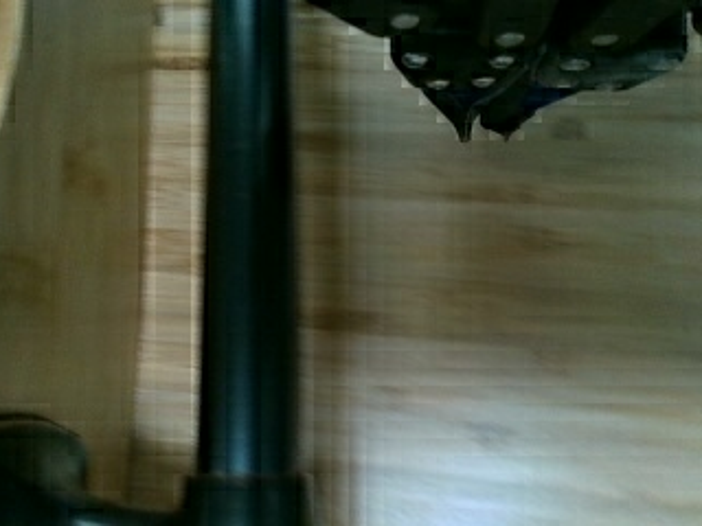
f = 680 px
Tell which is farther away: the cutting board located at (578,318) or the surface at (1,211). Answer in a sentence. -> The cutting board located at (578,318) is the farther one.
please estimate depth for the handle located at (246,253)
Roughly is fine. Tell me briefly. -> Around 0.15 m.
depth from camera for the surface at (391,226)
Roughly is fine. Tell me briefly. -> Somewhere near 0.21 m.
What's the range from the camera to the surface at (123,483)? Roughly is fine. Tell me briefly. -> 0.20 m, roughly.
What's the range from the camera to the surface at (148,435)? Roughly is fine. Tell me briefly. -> 0.20 m.
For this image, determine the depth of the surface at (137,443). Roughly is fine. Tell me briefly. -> Estimated at 0.20 m.
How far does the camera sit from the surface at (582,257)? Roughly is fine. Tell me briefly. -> Depth: 0.20 m.
